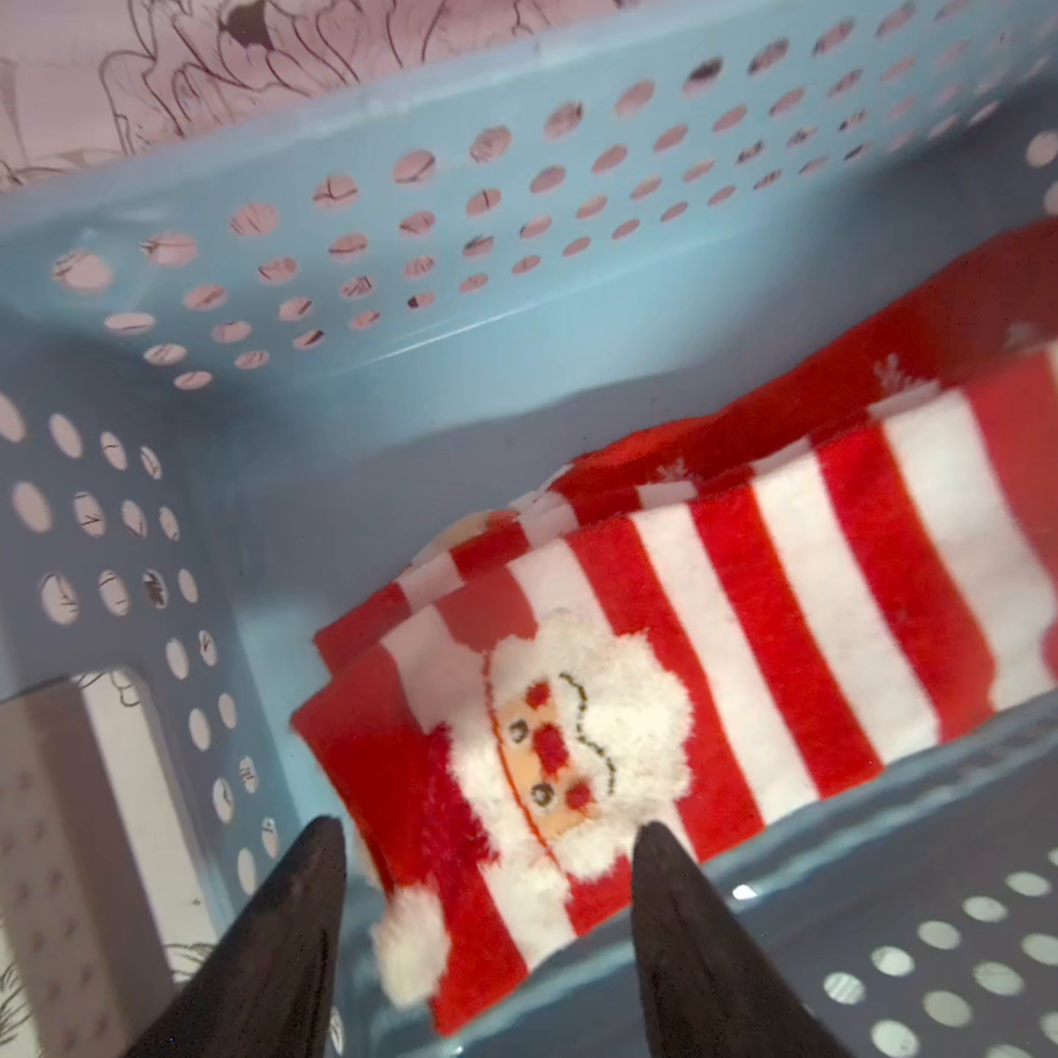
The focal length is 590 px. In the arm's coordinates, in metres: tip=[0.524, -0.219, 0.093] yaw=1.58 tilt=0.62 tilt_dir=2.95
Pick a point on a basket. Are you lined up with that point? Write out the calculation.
Basket: at (205, 368)
Spot straight below the gripper: (473, 799)
Offset right in the picture ~ -0.061 m
Offset up in the picture ~ 0.090 m
Picture right, in the arm's axes = (cos(yaw), sin(yaw)) = (cos(1.58), sin(1.58)) = (-0.009, 1.000)
Picture up, in the arm's axes = (-sin(yaw), cos(yaw)) = (-1.000, -0.009)
Move = offset right * picture right + offset up * picture up = -0.061 * (-0.009, 1.000) + 0.090 * (-1.000, -0.009) = (-0.089, -0.062) m
Goal = tip + move = (0.524, -0.219) + (-0.089, -0.062) = (0.435, -0.281) m
Length of the move = sqrt((-0.089)**2 + (-0.062)**2) = 0.108 m
Lined up (within 0.02 m)? 0.108 >= 0.02, so no
